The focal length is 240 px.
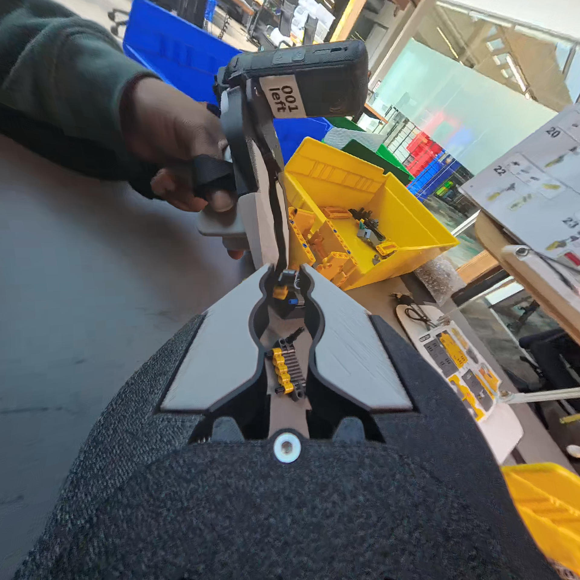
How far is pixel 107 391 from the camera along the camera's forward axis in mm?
146

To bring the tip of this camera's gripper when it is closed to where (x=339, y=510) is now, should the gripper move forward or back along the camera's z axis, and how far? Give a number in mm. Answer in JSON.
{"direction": "back", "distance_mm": 110}

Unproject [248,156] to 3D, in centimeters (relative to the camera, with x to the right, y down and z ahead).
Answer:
(-2.6, -8.4, 15.4)

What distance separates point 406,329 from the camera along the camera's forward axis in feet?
1.195

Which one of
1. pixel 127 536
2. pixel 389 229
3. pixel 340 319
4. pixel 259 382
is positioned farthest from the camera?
pixel 389 229

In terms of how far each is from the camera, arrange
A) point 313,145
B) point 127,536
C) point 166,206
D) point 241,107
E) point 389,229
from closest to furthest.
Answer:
1. point 127,536
2. point 241,107
3. point 166,206
4. point 313,145
5. point 389,229

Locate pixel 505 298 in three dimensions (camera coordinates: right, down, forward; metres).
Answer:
(2.755, 0.110, 3.115)

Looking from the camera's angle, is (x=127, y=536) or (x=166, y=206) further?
(x=166, y=206)

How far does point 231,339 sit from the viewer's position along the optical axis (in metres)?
0.083

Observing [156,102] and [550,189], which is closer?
[156,102]

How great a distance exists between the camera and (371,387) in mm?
68

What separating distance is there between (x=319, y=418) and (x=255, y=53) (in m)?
0.297

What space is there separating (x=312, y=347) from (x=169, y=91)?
214mm

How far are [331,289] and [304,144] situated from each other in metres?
0.313

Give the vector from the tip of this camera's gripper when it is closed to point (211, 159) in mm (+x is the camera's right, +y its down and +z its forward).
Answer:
(-54, -75, 15)

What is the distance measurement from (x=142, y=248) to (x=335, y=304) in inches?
7.68

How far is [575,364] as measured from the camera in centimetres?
166.8

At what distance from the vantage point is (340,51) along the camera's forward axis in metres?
0.166

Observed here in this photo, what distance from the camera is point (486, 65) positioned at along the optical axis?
3792mm

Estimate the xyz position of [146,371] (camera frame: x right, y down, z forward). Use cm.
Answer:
(-4.3, 2.4, 7.2)

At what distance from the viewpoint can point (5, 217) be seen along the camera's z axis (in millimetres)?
174

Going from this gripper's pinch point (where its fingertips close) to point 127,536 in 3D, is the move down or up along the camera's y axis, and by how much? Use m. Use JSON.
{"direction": "down", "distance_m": 0.055}

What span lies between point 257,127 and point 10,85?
0.171 metres

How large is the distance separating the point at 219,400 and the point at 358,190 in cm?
53.2

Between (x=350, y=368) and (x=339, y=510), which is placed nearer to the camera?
(x=339, y=510)

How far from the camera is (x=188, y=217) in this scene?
0.890ft

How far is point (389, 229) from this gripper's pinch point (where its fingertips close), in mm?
465
